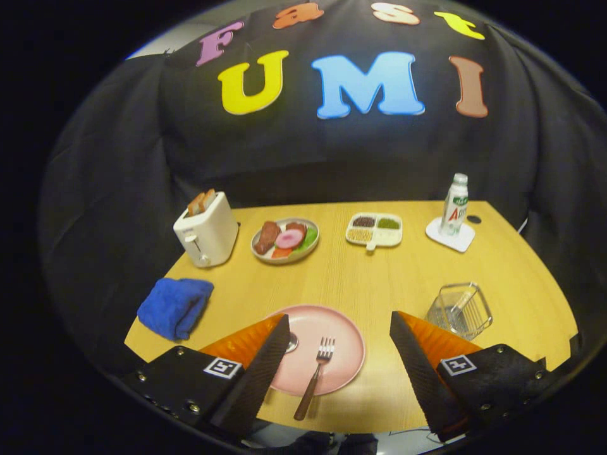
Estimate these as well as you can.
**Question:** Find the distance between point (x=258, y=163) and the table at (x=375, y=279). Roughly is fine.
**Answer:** 24 inches

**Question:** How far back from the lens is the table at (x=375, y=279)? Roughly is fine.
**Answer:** 16 inches

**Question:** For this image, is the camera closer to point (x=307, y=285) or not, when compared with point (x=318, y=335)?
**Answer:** Nope

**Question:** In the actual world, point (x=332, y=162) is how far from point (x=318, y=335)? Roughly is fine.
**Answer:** 24 inches

